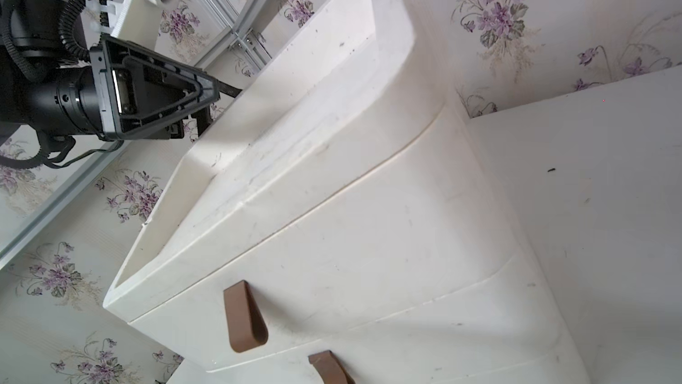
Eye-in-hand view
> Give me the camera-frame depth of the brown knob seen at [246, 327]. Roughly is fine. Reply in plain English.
Somewhere near 15 centimetres.
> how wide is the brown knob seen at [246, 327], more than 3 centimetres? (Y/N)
N.
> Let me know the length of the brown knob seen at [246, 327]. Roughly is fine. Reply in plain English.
around 3 centimetres
